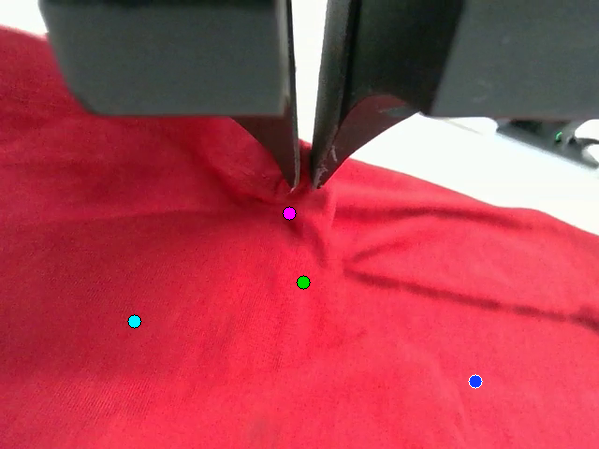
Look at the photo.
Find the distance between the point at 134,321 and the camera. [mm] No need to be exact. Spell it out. One hundred thirty-five millimetres.
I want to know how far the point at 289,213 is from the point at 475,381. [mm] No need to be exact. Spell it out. One hundred thirty-one millimetres.
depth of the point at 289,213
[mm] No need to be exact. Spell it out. One hundred eighty-eight millimetres.
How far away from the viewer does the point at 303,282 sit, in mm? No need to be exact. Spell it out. One hundred seventy millimetres.
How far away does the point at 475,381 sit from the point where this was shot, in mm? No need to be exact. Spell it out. One hundred ninety-one millimetres.
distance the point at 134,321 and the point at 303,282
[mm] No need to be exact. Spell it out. Seventy-three millimetres.
